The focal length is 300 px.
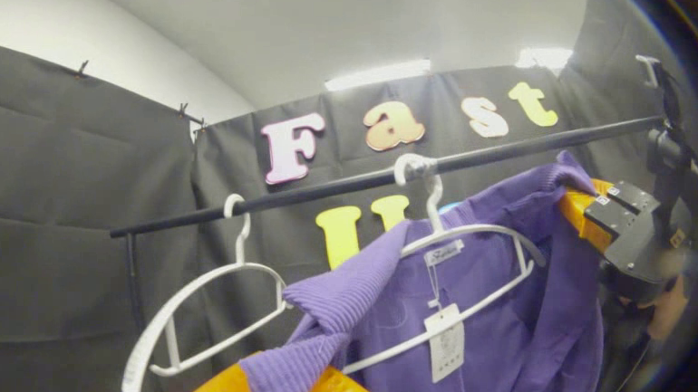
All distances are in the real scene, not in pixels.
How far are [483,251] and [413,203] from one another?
0.73 metres

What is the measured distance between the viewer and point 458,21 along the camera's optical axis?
6.927ft

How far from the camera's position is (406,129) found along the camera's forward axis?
1.16 metres

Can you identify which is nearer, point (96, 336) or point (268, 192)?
point (96, 336)

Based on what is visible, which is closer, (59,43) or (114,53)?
(59,43)

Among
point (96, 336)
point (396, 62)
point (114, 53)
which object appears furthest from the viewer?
point (396, 62)

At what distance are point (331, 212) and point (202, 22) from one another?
2.07 metres

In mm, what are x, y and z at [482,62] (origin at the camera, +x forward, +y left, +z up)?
(2625, -1583, 1608)

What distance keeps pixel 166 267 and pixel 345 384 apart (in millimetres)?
1114

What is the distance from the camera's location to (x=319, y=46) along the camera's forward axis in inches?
95.27

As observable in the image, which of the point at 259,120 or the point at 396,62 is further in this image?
the point at 396,62

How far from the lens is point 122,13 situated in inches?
45.31

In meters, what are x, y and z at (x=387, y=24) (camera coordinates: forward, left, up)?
(2.212, -0.473, 1.739)

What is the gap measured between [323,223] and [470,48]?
2700mm

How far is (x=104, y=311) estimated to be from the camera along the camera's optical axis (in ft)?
2.02

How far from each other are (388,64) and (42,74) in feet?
9.57

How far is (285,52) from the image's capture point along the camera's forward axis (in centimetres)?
240.1

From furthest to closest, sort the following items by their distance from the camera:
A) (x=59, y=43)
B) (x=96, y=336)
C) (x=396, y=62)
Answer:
1. (x=396, y=62)
2. (x=59, y=43)
3. (x=96, y=336)

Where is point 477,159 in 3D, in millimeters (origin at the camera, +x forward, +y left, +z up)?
(309, -150, 46)

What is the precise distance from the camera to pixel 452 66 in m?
2.74

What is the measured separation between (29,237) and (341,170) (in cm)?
115.0

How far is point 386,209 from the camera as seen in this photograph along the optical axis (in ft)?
3.42

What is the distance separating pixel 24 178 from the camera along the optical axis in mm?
455
